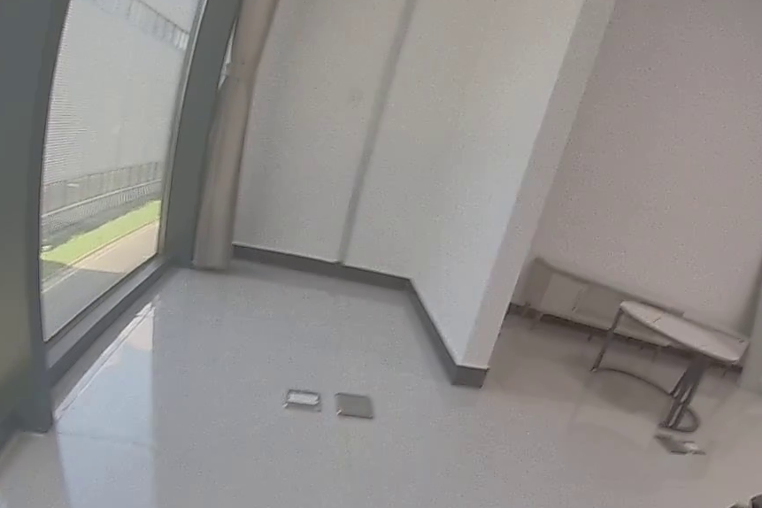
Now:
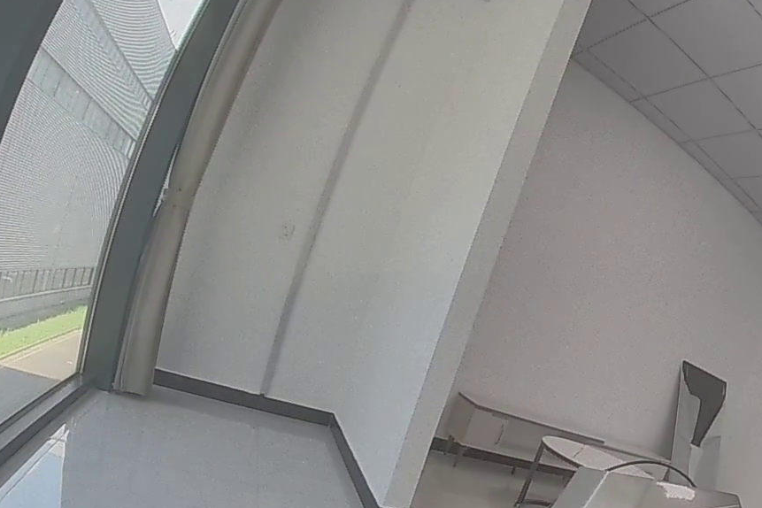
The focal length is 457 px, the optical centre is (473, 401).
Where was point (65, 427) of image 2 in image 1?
[151, 303]
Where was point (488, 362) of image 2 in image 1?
[566, 227]
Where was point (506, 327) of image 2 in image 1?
[585, 190]
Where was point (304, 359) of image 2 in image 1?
[379, 227]
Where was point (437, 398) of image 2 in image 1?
[514, 263]
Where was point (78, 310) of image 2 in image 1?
[149, 204]
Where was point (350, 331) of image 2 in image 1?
[425, 196]
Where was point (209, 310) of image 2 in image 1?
[281, 183]
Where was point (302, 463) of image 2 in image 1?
[381, 325]
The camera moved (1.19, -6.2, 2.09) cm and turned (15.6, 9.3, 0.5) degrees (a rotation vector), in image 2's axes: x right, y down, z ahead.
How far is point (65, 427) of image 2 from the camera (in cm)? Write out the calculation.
Same point in image 1: (151, 303)
Lens distortion: too large to triangulate
Depth by eye ~ 140.1 cm
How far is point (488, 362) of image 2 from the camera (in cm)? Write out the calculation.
Same point in image 1: (566, 227)
Lens distortion: too large to triangulate
Depth by eye ~ 303.0 cm
